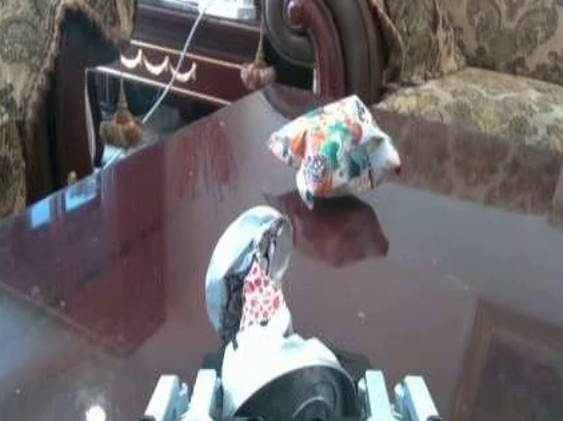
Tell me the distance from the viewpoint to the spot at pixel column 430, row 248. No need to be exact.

34cm.

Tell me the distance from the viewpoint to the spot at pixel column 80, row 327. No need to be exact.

23cm.

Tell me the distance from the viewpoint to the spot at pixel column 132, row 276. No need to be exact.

27cm.

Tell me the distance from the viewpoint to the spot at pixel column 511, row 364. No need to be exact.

25cm.

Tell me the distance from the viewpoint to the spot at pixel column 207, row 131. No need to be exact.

50cm.

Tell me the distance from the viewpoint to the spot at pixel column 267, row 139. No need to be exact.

50cm.

